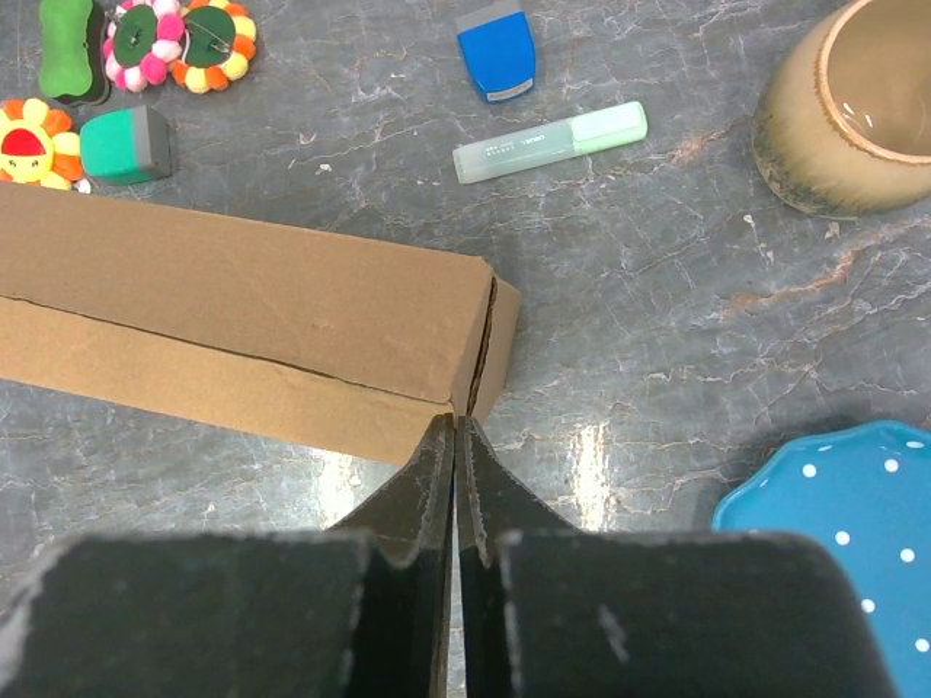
[request] If the gripper traveled in a straight line from the camera to each object, which trip would be shorter, the tan mug near [841, 124] or the sunflower toy near [218, 44]?
[reply] the tan mug
[request] If the gripper was sweeping leftward in the camera view to line up with the highlighter near [613, 127] and stopped now, which describes its error, overshot or stopped short?
[reply] overshot
[request] A stop to keep the tan mug near [841, 124] from being shoved away by the gripper should go on which side of the tan mug near [841, 124], right or left, in the camera's view?
[reply] right
[request] Judged from the camera's view, is the sentence 'the tan mug near [841, 124] is not on the gripper's left' false or true?
[reply] true
[request] In a nearest-first ordering of the sunflower toy near [218, 44] and the tan mug near [841, 124] by distance from the camera, would placing the tan mug near [841, 124] first be correct or wrong?
[reply] correct
[request] If someone said the sunflower toy near [218, 44] is to the right of the highlighter near [613, 127] in this photo, would they be right?
[reply] no
